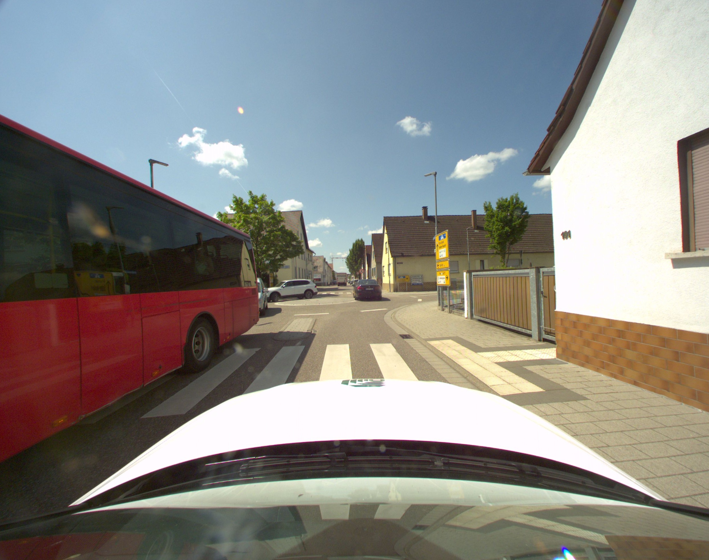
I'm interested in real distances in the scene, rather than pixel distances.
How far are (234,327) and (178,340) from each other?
81.8 inches

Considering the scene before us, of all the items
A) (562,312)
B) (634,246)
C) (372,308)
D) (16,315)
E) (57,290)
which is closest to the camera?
(16,315)

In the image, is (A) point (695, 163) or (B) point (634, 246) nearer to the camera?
(A) point (695, 163)

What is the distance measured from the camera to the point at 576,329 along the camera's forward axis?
4238 millimetres

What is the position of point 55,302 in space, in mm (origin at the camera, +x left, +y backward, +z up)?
(2681, -2336, -211)

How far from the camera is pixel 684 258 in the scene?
9.41ft

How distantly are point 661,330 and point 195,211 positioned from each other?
712 centimetres

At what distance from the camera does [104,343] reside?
2769mm

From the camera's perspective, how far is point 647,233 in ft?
10.6

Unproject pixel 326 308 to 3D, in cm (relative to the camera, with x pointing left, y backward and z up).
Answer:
(179, -1426, -158)

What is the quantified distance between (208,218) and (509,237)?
88.5ft

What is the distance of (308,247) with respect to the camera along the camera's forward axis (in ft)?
170

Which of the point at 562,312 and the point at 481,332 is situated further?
the point at 481,332

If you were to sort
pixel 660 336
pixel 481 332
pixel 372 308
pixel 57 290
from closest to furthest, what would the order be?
1. pixel 57 290
2. pixel 660 336
3. pixel 481 332
4. pixel 372 308

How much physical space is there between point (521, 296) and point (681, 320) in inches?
144

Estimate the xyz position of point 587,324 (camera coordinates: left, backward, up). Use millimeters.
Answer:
(-3470, -4031, -694)

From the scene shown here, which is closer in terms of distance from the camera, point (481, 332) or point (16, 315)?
point (16, 315)

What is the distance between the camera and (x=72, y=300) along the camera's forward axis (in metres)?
2.47

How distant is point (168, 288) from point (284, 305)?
13210mm

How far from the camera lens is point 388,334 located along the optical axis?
7.25m

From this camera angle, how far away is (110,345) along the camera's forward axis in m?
2.85

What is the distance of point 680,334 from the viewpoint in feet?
9.56

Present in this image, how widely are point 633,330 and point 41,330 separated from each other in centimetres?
628
